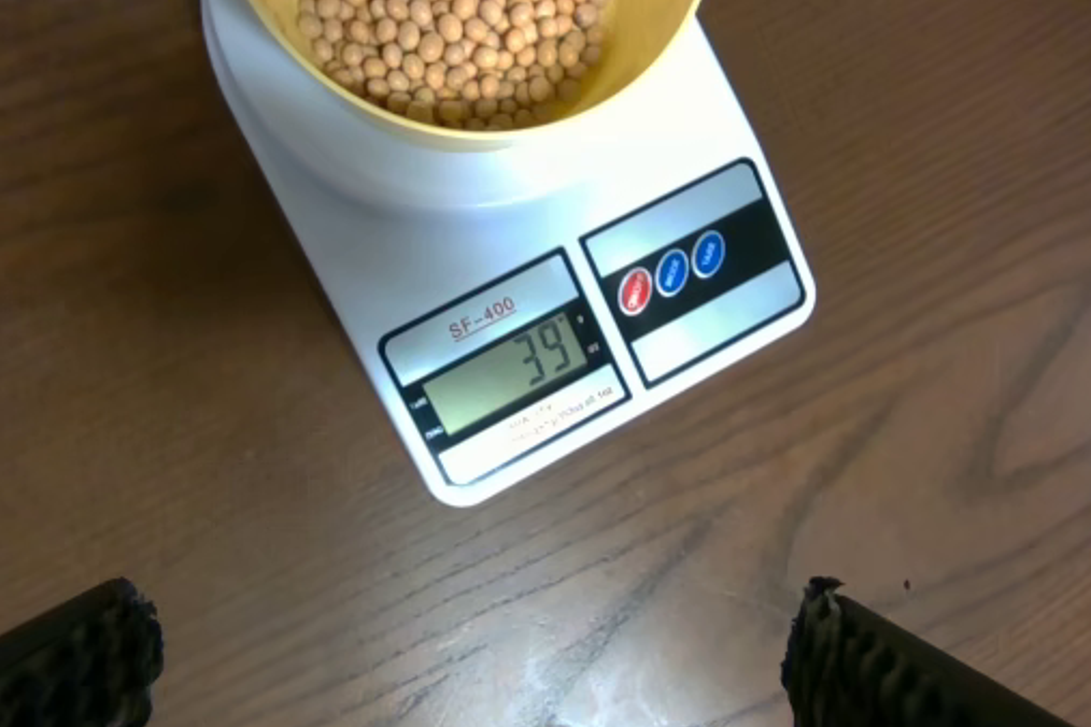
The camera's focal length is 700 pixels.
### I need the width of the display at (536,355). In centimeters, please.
1.9 cm

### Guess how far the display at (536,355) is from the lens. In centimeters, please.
22.7 cm

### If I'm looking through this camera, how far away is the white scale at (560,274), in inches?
8.9 in

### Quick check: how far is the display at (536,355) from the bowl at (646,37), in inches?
3.8 in

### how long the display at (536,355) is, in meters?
0.051 m

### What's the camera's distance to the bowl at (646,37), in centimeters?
17.9 cm

